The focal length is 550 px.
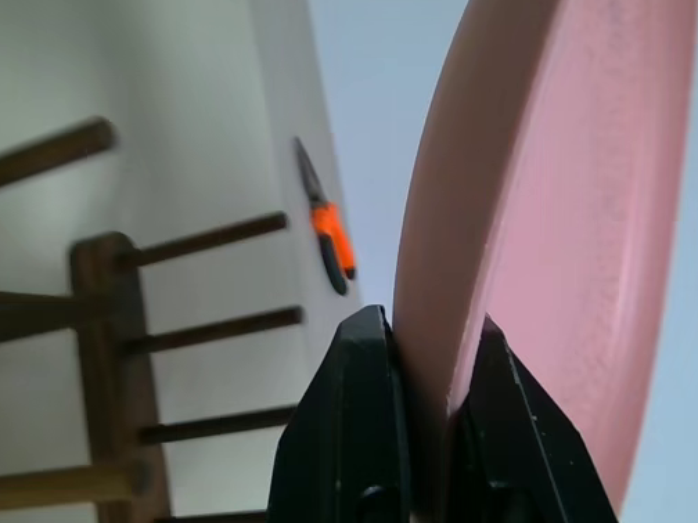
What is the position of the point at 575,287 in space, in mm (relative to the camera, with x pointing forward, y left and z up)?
(188, -78, -9)

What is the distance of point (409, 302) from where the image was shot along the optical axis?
72mm

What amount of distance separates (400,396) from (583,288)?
14.5 cm

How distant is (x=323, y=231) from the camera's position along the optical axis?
1.624 ft

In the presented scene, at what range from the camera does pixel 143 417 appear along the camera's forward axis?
0.705 feet

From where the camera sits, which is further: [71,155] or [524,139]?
[71,155]

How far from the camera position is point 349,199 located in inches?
22.82

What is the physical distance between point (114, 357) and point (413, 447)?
0.546 feet

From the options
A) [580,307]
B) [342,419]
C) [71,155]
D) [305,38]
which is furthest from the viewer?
[305,38]

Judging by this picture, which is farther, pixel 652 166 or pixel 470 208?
pixel 652 166

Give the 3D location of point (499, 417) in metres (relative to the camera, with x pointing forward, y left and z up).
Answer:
(0.063, -0.018, -0.018)

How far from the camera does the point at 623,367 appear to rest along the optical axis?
215 mm

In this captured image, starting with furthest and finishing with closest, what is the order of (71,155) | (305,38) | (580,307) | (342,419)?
1. (305,38)
2. (580,307)
3. (71,155)
4. (342,419)

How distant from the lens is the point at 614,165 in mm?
192

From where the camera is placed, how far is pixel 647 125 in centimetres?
19.9

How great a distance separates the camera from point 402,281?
0.241ft

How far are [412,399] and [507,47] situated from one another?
45mm

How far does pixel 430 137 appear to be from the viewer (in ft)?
0.240

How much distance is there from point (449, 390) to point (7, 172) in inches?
4.82

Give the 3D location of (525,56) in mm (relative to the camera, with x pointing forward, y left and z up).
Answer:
(64, -20, 24)

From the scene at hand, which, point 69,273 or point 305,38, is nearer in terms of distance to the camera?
point 69,273

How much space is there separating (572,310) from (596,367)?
0.034 meters
